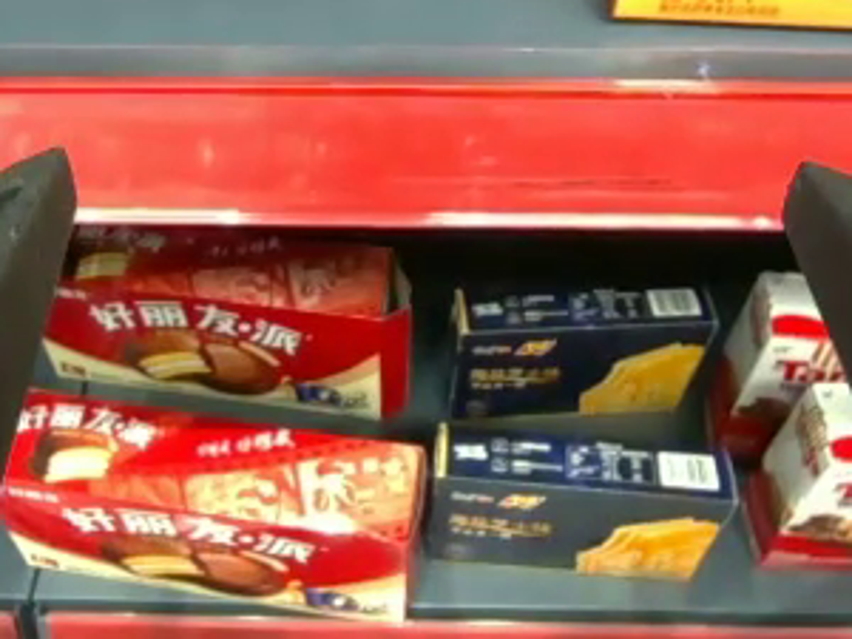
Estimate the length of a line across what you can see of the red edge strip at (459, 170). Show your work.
True size ≈ 4.1 cm
Opposite edges: (459, 226), (460, 84)
Apparent size = √((460 − 459)² + (226 − 84)²) = 142 px
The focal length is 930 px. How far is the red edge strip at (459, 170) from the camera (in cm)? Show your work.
Distance = focal length × true size / apparent size = 930 × 4.1 / 142 = 26.9 cm
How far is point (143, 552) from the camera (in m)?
0.53
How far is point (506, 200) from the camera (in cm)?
26.0
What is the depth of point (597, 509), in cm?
52.0
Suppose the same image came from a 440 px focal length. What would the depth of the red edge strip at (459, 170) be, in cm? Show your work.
Distance = focal length × true size / apparent size = 440 × 4.1 / 142 = 12.7 cm
